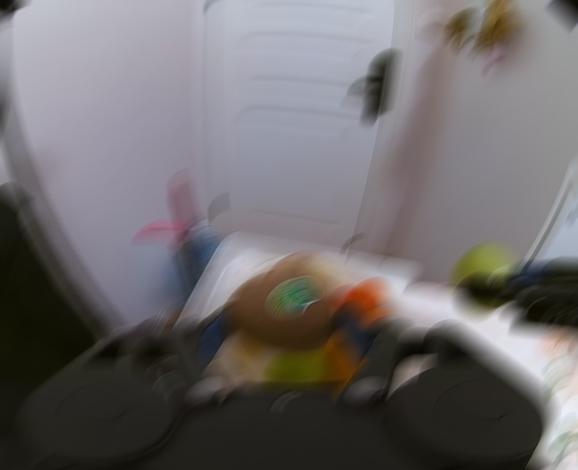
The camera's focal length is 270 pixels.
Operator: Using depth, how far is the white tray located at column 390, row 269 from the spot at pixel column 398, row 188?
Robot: Taking depth into account, the white tray located at column 390, row 269 and the spot at pixel column 398, row 188 are 94.8 centimeters apart.
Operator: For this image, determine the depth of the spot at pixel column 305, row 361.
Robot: From the viewpoint of this photo, the spot at pixel column 305, row 361 is 23.0 centimeters away.
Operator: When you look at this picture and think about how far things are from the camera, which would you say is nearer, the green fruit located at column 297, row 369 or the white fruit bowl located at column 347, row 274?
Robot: Of the green fruit located at column 297, row 369 and the white fruit bowl located at column 347, row 274, the camera is closer to the green fruit.
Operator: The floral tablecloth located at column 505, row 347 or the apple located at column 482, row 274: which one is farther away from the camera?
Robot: Between the floral tablecloth located at column 505, row 347 and the apple located at column 482, row 274, the one lying at greater depth is the floral tablecloth.
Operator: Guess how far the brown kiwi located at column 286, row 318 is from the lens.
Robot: In camera coordinates, the brown kiwi located at column 286, row 318 has a depth of 13.0 centimeters.
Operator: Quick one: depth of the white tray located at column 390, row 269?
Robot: The camera sees the white tray located at column 390, row 269 at a depth of 36.0 centimeters.
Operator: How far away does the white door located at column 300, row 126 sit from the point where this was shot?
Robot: Looking through the camera, the white door located at column 300, row 126 is about 107.7 centimeters away.
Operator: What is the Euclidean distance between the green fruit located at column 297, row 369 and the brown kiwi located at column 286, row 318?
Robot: The segment joining the green fruit located at column 297, row 369 and the brown kiwi located at column 286, row 318 has a length of 12.0 centimeters.
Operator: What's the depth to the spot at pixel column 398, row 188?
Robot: The spot at pixel column 398, row 188 appears at a camera distance of 116.8 centimeters.
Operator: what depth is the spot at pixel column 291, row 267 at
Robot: Seen from the camera, the spot at pixel column 291, row 267 lies at a depth of 29.7 centimeters.
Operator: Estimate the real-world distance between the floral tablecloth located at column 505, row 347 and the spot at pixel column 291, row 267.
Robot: The distance from the floral tablecloth located at column 505, row 347 to the spot at pixel column 291, row 267 is 35.9 centimeters.
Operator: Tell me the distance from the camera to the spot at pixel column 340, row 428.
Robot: Looking through the camera, the spot at pixel column 340, row 428 is about 4.8 centimeters away.
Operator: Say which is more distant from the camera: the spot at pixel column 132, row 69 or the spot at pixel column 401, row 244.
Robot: Looking at the spot at pixel column 132, row 69 and the spot at pixel column 401, row 244, the one further back is the spot at pixel column 401, row 244.
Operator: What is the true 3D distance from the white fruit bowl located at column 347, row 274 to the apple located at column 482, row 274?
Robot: distance from the white fruit bowl located at column 347, row 274 to the apple located at column 482, row 274 is roughly 20.1 centimeters
